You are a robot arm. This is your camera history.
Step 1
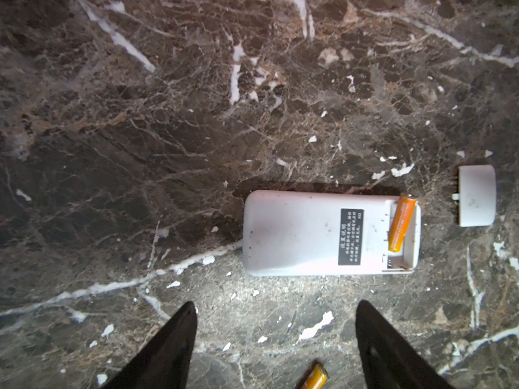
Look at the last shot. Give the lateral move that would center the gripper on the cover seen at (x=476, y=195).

right: 17.4 cm

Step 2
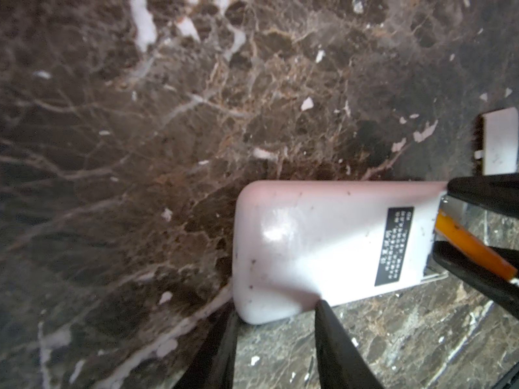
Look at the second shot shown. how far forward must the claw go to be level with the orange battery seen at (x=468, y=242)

2.5 cm

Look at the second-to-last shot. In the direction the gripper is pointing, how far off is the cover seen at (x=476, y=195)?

9.9 cm

